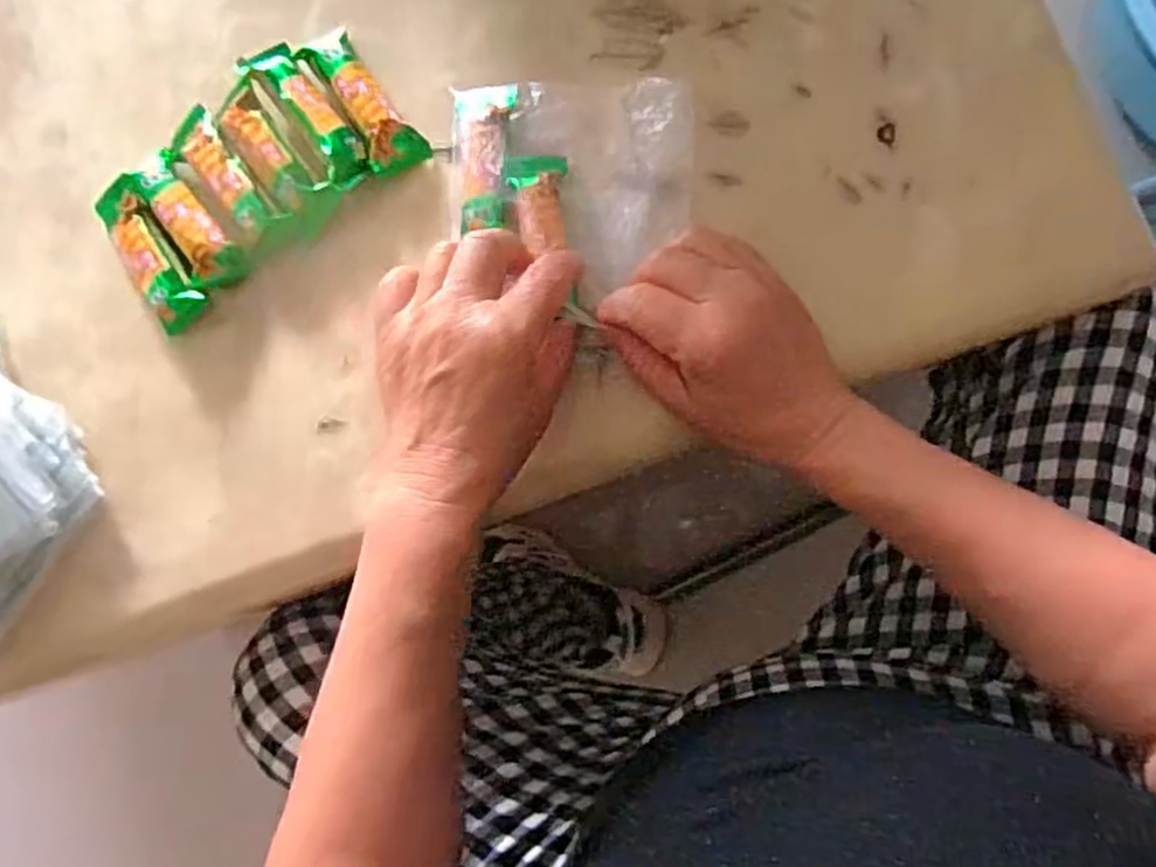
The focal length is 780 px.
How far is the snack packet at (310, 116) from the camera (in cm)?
41.4
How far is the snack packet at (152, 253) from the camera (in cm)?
42.1
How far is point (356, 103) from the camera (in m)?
0.401
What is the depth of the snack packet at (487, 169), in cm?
39.9
